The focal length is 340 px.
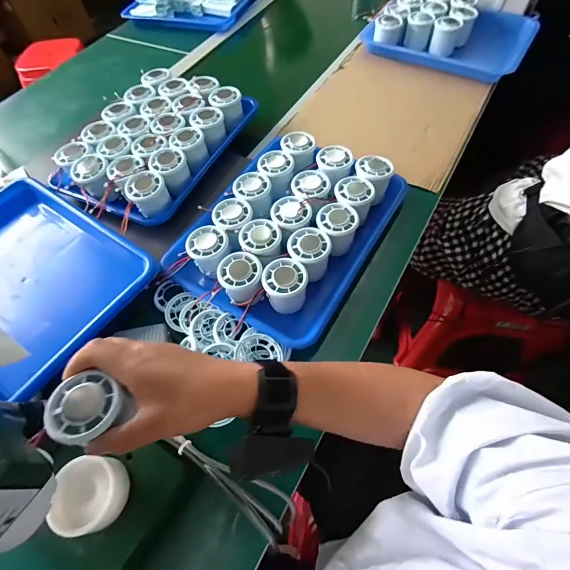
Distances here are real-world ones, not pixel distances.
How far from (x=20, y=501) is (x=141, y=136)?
538mm

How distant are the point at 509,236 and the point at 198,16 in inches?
39.13

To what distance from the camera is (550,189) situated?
0.58m

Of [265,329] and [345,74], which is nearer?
[265,329]

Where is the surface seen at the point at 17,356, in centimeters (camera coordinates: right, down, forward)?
(-17.6, 4.7, 22.2)

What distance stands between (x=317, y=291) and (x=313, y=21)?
192.6cm

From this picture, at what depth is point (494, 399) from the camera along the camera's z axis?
286mm

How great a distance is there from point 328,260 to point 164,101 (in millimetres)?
429

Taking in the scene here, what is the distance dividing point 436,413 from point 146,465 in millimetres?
278

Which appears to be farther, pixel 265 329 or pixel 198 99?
pixel 198 99

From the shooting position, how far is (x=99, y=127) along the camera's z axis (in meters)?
0.59

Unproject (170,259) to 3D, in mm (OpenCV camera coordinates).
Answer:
(-168, -37, 497)

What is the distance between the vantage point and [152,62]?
86.0 cm

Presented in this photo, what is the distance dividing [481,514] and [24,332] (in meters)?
0.54

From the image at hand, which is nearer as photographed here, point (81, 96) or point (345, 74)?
point (345, 74)

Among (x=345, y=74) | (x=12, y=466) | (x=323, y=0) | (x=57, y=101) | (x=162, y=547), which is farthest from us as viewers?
(x=323, y=0)

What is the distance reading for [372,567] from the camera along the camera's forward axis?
28.5cm

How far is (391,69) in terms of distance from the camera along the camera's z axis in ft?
2.44

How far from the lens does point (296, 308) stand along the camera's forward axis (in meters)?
0.46

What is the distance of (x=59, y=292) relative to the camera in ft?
1.62

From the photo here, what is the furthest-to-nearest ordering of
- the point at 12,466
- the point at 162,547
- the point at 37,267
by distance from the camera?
the point at 37,267, the point at 162,547, the point at 12,466

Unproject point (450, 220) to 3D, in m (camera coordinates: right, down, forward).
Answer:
(0.364, -0.142, 0.744)

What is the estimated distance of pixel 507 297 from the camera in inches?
27.72
